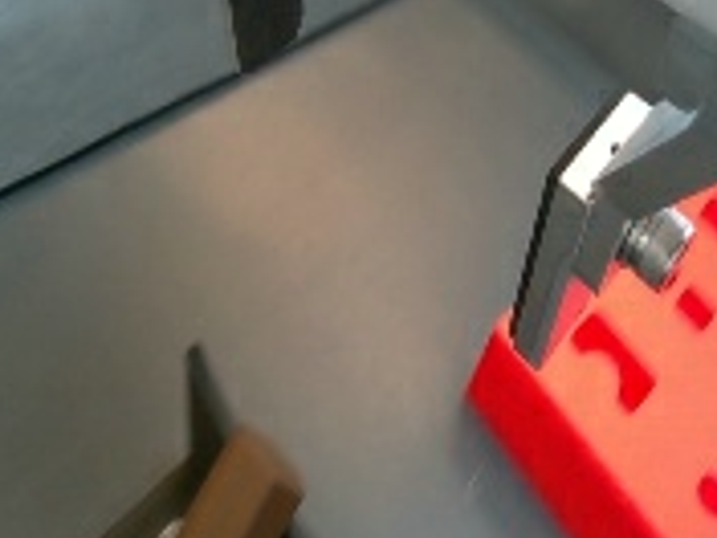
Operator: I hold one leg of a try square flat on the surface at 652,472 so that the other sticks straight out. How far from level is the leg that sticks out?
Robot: 89 degrees.
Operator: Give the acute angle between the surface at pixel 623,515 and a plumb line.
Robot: 3 degrees.
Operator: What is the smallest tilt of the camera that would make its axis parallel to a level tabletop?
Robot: 49 degrees.
